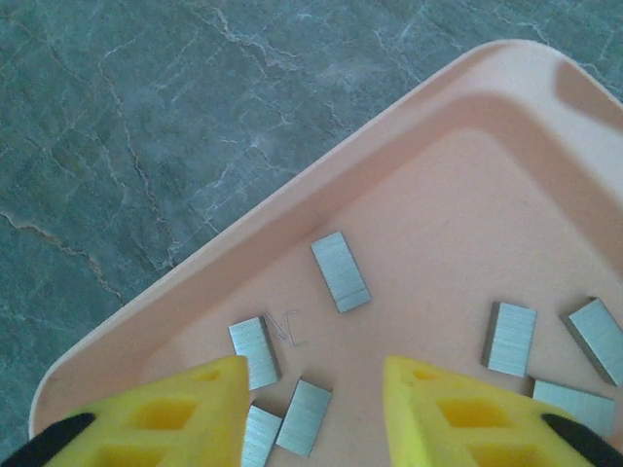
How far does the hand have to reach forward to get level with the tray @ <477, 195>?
For the fingertips to be even with the tray @ <477, 195>, the arm must advance 6.4 centimeters.
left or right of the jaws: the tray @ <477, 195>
Measured against the claw, the tray @ <477, 195> lies right.
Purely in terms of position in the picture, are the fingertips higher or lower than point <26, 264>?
The fingertips are lower in the picture.
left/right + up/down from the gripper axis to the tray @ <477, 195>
To center the tray @ <477, 195> on the tool axis, the gripper moves 6.0 centimeters to the right and 2.3 centimeters up.
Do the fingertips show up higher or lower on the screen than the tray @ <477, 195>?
In the picture, the fingertips appear lower than the tray @ <477, 195>.
